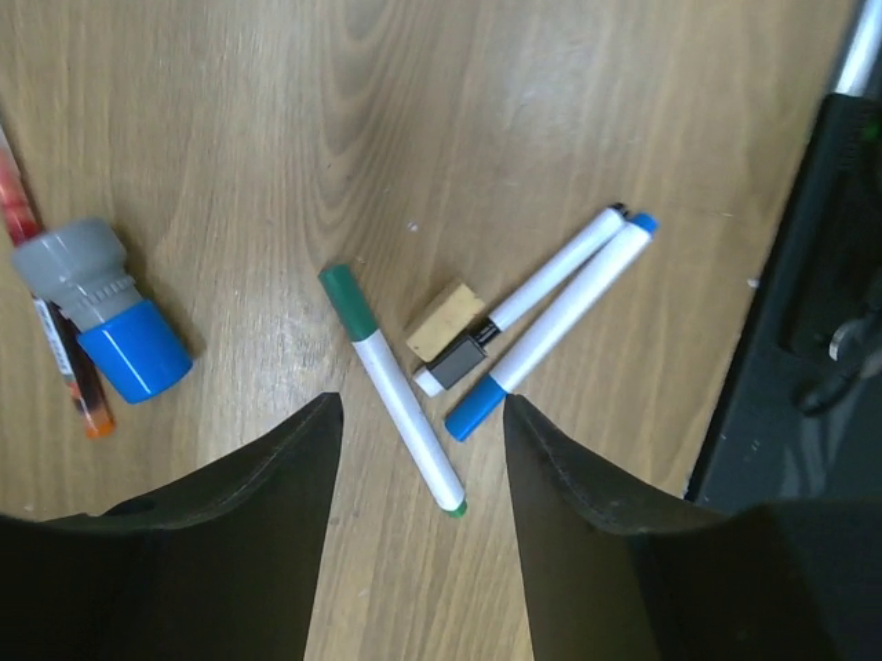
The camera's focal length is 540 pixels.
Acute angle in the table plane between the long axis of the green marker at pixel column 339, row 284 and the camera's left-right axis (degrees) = 65
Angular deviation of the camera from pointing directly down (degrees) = 15
